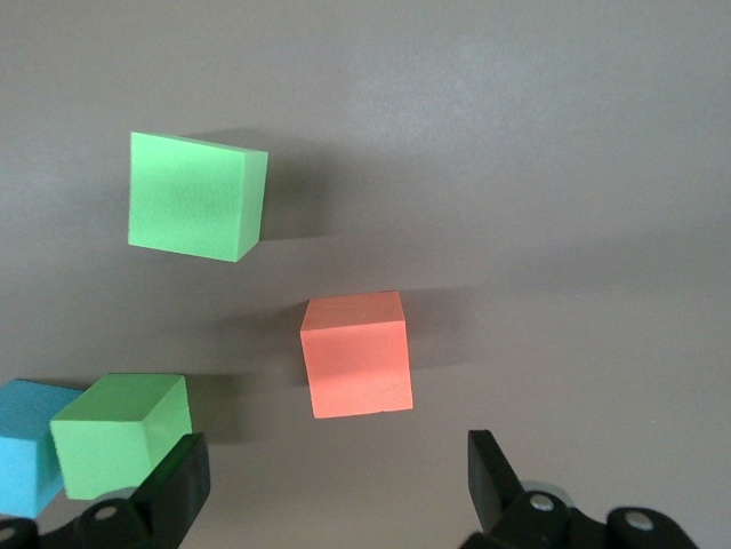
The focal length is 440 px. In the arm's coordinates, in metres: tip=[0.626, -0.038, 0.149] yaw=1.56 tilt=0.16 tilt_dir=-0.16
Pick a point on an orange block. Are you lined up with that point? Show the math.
Orange block: pixel (356, 356)
Where the gripper would land: (351, 332)
Offset right in the image ≈ 0.002 m
Offset up in the image ≈ -0.015 m
Image right, in the arm's axes = (cos(yaw), sin(yaw)) = (cos(1.56), sin(1.56)) = (0.011, 1.000)
Image up, in the arm's axes = (-sin(yaw), cos(yaw)) = (-1.000, 0.011)
Move = offset right · image right + offset up · image up = 0.002 · (0.011, 1.000) + (-0.015) · (-1.000, 0.011) = (0.015, 0.002) m
Goal = tip + move = (0.626, -0.038) + (0.015, 0.002) = (0.641, -0.036) m
Length of the move = √(0.015² + 0.002²) = 0.015 m
Lined up (within 0.02 m)? 0.015 < 0.02, so yes
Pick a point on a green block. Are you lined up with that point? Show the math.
Green block: pixel (197, 198)
Where the gripper would land: (351, 332)
Offset right in the image ≈ -0.081 m
Offset up in the image ≈ 0.079 m
Image right, in the arm's axes = (cos(yaw), sin(yaw)) = (cos(1.56), sin(1.56)) = (0.011, 1.000)
Image up, in the arm's axes = (-sin(yaw), cos(yaw)) = (-1.000, 0.011)
Move = offset right · image right + offset up · image up = -0.081 · (0.011, 1.000) + 0.079 · (-1.000, 0.011) = (-0.080, -0.080) m
Goal = tip + move = (0.626, -0.038) + (-0.080, -0.080) = (0.546, -0.118) m
Length of the move = √((-0.080)² + (-0.080)²) = 0.113 m
Lined up (within 0.02 m)? 0.113 ≥ 0.02, so no
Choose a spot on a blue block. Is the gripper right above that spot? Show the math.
Blue block: pixel (29, 459)
Where the gripper would land: (351, 332)
Offset right in the image ≈ -0.211 m
Offset up in the image ≈ -0.085 m
Image right, in the arm's axes = (cos(yaw), sin(yaw)) = (cos(1.56), sin(1.56)) = (0.011, 1.000)
Image up, in the arm's axes = (-sin(yaw), cos(yaw)) = (-1.000, 0.011)
Move = offset right · image right + offset up · image up = -0.211 · (0.011, 1.000) + (-0.085) · (-1.000, 0.011) = (0.083, -0.212) m
Goal = tip + move = (0.626, -0.038) + (0.083, -0.212) = (0.709, -0.250) m
Length of the move = √(0.083² + (-0.212)²) = 0.228 m
Lined up (within 0.02 m)? 0.228 ≥ 0.02, so no
